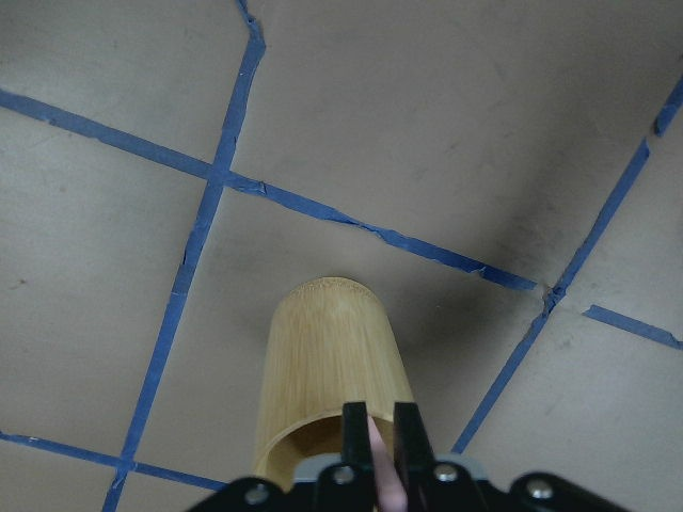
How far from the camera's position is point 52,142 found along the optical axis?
0.275 m

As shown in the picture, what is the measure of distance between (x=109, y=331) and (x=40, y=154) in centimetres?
11.8

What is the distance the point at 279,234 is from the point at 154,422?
0.571 feet

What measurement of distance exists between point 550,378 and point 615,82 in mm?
208

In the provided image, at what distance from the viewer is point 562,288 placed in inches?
13.18

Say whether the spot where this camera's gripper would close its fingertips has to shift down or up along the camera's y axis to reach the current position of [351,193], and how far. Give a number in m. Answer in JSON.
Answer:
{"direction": "up", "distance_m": 0.096}

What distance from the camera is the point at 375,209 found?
30.4cm

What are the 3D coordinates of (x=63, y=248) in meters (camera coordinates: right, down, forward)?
(-0.173, -0.003, 0.300)

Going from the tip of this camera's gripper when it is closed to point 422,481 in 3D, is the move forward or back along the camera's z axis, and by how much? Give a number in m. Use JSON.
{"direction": "back", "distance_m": 0.047}

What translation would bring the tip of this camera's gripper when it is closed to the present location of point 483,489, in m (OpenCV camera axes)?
(0.021, -0.006, -0.046)

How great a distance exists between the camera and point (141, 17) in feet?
0.832

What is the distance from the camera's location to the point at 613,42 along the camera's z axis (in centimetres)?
27.4

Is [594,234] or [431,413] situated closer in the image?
[594,234]

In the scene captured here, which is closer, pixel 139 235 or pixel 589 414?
pixel 139 235

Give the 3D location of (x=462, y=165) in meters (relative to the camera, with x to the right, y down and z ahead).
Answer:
(0.069, -0.052, 0.297)

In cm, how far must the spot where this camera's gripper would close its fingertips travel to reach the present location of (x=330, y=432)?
14.6

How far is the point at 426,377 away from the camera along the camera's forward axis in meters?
0.356

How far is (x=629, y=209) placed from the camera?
0.315 metres

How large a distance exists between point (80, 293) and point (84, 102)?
0.120 metres

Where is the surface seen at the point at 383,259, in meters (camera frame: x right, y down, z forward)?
(0.023, 0.004, 0.317)

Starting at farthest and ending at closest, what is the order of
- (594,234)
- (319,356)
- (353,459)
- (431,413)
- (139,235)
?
(431,413) → (594,234) → (139,235) → (319,356) → (353,459)

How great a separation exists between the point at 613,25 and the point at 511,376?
0.774 feet

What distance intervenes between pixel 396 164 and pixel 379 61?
0.193ft

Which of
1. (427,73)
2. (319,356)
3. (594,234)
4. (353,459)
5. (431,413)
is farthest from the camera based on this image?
(431,413)

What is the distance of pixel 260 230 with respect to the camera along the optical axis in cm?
30.4

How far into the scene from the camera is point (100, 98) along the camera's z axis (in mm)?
268
